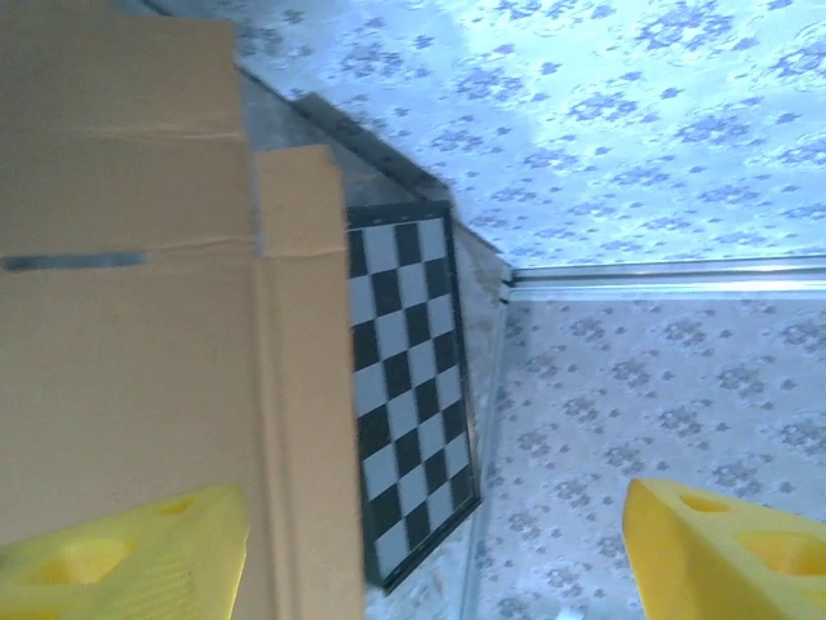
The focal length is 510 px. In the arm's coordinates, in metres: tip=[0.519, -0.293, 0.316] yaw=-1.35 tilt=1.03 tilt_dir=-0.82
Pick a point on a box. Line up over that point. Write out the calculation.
Box: pixel (182, 367)
Spot straight below the gripper: (25, 393)
Offset right in the picture: about 0.051 m
Offset up in the picture: about 0.009 m
Picture right, in the arm's axes = (cos(yaw), sin(yaw)) = (cos(-1.35), sin(-1.35)) = (0.219, -0.976)
Picture up, in the arm's axes = (-sin(yaw), cos(yaw)) = (0.976, 0.219)
Move = offset right * picture right + offset up * picture up = 0.051 * (0.219, -0.976) + 0.009 * (0.976, 0.219) = (0.020, -0.048) m
Goal = tip + move = (0.519, -0.293) + (0.020, -0.048) = (0.539, -0.341) m
Distance to move = sqrt(0.020^2 + (-0.048)^2) = 0.052 m
Lined up before moving (within 0.02 m)? 0.052 >= 0.02, so no
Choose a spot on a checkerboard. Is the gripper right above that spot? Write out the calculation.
Checkerboard: pixel (420, 485)
Spot straight below the gripper: (25, 393)
Offset right in the picture: about 0.338 m
Offset up in the picture: about -0.138 m
Picture right, in the arm's axes = (cos(yaw), sin(yaw)) = (cos(-1.35), sin(-1.35)) = (0.219, -0.976)
Picture up, in the arm's axes = (-sin(yaw), cos(yaw)) = (0.976, 0.219)
Move = offset right * picture right + offset up * picture up = 0.338 * (0.219, -0.976) + (-0.138) * (0.976, 0.219) = (-0.061, -0.360) m
Goal = tip + move = (0.519, -0.293) + (-0.061, -0.360) = (0.458, -0.653) m
Distance to move = sqrt((-0.061)^2 + (-0.360)^2) = 0.365 m
Lined up (within 0.02 m)? 0.365 >= 0.02, so no
